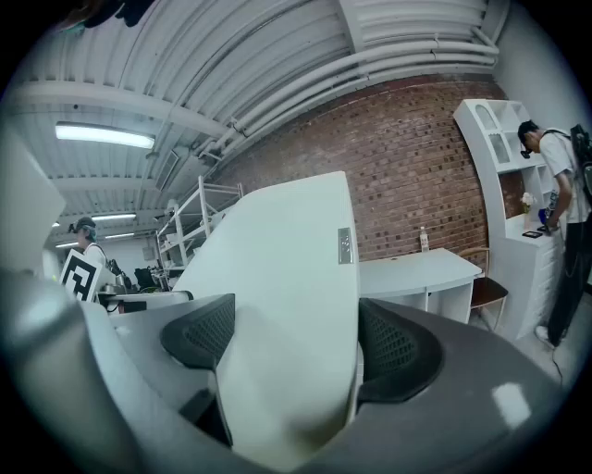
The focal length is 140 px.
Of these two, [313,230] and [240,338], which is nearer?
[240,338]

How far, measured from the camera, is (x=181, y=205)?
108.16 inches

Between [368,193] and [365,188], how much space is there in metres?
0.06

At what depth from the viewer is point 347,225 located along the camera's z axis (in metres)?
0.12

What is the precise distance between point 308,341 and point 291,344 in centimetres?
1.0

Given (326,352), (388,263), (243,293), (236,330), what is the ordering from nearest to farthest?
(326,352), (236,330), (243,293), (388,263)

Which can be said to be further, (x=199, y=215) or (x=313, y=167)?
(x=199, y=215)

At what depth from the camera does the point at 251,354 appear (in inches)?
2.70

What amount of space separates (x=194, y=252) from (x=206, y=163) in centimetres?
145.0

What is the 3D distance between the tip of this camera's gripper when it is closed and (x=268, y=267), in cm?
3.0

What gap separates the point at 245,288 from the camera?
10.4 cm

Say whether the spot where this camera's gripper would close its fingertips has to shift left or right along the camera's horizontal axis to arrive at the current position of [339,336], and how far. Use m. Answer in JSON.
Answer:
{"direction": "right", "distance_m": 0.031}

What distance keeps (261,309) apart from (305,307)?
3.2cm

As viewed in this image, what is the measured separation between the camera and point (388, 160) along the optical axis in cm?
106.7

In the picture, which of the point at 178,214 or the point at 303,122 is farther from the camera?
the point at 178,214

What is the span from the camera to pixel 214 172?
224.6 cm

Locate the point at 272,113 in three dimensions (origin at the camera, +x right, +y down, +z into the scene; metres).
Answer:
(-0.266, -1.350, 1.272)

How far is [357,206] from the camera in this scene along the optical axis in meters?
1.26

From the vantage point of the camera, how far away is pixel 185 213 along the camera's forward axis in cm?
190.7

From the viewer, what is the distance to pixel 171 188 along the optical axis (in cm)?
223.7

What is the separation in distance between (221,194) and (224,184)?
21.57 inches

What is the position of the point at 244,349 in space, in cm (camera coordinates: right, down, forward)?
(-3.3, 7.4, 7.1)

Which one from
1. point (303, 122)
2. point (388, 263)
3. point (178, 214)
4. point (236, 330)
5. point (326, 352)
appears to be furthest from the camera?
point (178, 214)

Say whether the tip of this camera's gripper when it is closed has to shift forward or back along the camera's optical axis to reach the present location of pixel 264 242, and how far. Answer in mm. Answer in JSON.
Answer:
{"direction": "forward", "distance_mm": 20}

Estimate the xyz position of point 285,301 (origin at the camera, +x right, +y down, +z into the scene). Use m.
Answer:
(-0.007, 0.047, 0.091)

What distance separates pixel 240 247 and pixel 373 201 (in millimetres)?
1348

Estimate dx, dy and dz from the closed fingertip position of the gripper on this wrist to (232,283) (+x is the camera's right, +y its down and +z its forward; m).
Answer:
(-0.047, -0.010, 0.003)
